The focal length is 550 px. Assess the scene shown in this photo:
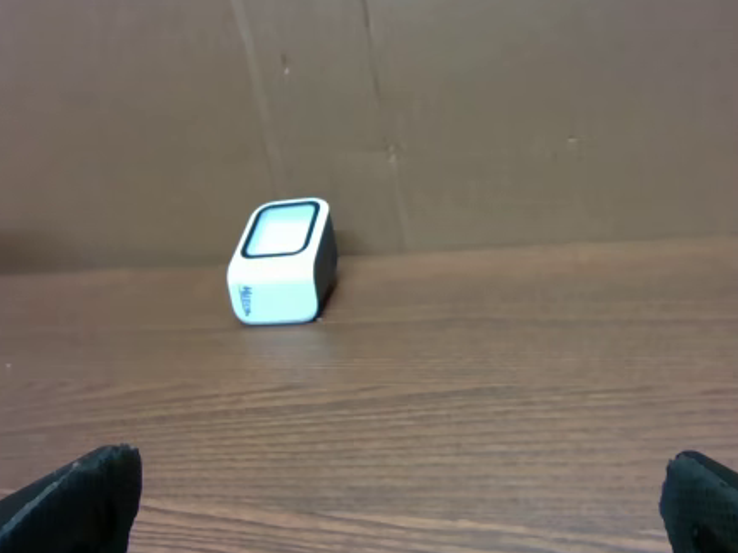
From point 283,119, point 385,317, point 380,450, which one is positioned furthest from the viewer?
point 283,119

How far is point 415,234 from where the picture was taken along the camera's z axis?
64.2 cm

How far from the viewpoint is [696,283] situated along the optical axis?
471mm

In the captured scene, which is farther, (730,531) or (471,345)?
(471,345)

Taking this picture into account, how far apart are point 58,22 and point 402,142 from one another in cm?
43.1

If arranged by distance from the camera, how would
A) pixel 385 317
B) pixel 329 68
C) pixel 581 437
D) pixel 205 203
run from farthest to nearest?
pixel 205 203 > pixel 329 68 > pixel 385 317 > pixel 581 437

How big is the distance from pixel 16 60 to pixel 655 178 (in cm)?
76.3

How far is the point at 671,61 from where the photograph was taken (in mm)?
489

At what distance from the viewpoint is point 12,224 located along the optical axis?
2.712 feet

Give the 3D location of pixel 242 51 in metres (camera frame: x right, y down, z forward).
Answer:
(-0.136, -0.245, 0.605)

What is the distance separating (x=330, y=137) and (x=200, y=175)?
18.3cm

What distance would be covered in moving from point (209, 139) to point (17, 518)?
643 millimetres

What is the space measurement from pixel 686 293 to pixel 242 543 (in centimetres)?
40.1

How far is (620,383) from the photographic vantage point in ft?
1.229

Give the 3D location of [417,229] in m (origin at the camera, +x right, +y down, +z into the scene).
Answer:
(0.057, -0.055, 0.638)

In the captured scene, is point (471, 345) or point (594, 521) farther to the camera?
point (471, 345)

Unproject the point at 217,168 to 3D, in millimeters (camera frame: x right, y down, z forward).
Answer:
(-183, -132, 681)

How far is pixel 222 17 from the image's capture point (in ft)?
1.956

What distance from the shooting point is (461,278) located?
0.566 m

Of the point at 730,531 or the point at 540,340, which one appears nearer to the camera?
the point at 730,531

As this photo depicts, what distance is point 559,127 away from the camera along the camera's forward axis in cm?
54.3

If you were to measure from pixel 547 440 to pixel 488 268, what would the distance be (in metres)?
0.260

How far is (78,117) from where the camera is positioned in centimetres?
70.9
